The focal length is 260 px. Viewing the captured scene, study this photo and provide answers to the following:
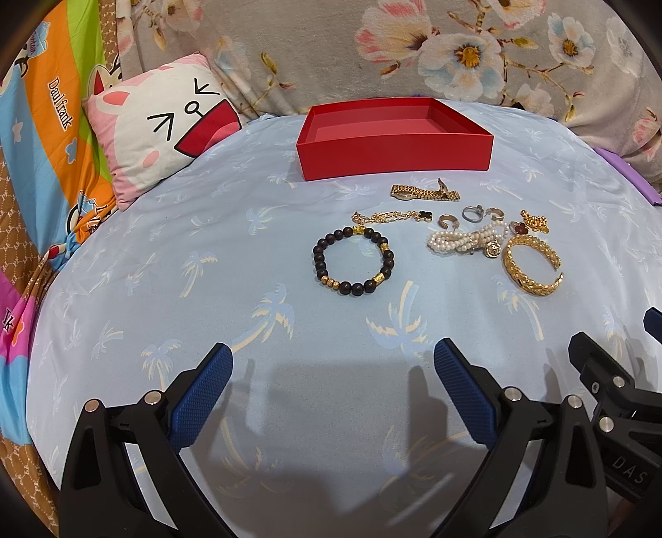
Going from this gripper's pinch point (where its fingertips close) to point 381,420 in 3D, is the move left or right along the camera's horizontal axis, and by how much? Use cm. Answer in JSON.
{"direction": "right", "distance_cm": 2.5}

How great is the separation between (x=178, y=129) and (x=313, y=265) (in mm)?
479

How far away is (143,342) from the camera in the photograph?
158 millimetres

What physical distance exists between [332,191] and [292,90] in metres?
0.464

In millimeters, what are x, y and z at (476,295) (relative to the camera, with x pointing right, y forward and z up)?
(96, 148, -18)

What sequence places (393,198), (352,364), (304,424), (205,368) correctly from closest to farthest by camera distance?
(205,368)
(304,424)
(352,364)
(393,198)

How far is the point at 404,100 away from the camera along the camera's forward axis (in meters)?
0.399

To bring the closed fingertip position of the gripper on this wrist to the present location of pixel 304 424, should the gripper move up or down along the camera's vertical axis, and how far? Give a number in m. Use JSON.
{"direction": "down", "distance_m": 0.045}

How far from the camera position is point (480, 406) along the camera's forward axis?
0.213 ft

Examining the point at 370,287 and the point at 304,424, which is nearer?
the point at 304,424

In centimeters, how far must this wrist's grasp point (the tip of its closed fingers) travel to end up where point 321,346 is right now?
1.8

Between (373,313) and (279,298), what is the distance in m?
0.066

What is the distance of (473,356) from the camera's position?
0.121 m

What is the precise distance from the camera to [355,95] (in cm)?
53.1

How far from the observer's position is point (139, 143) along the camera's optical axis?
364 millimetres

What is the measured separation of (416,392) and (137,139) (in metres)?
0.603

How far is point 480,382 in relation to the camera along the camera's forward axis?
0.072 meters

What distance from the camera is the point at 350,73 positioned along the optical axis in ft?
1.570

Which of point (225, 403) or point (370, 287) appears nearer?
point (225, 403)

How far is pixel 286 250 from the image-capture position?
0.681 feet

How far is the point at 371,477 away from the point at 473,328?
101mm

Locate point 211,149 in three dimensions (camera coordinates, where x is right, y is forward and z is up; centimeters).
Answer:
(-26.5, 47.5, 26.4)

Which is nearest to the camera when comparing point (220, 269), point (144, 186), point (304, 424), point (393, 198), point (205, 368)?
point (205, 368)

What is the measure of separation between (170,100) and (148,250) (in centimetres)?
39.3

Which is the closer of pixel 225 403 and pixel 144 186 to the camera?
pixel 225 403

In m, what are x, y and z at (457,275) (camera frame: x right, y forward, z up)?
(0.088, 0.163, -0.004)

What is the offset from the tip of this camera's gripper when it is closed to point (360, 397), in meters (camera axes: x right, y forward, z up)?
(0.015, -0.011, -0.031)
